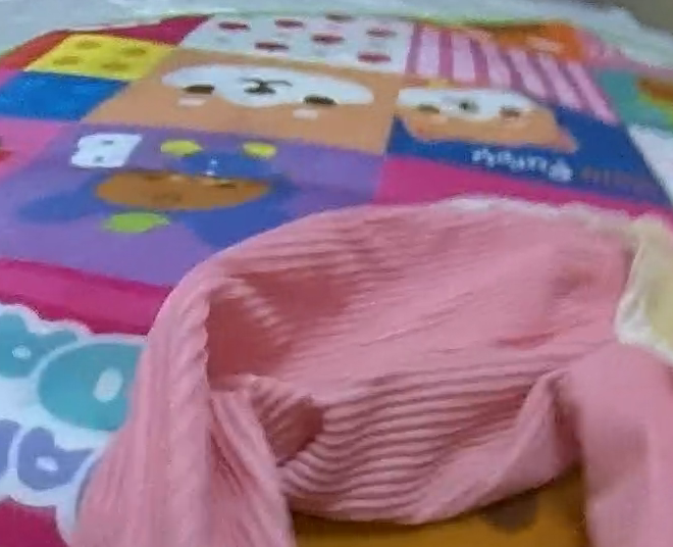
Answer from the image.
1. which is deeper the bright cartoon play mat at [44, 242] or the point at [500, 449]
It would be the bright cartoon play mat at [44, 242].
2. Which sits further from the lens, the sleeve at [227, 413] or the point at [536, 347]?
Farther: the point at [536, 347]
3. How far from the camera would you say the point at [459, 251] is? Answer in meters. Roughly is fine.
About 0.26 m from the camera.
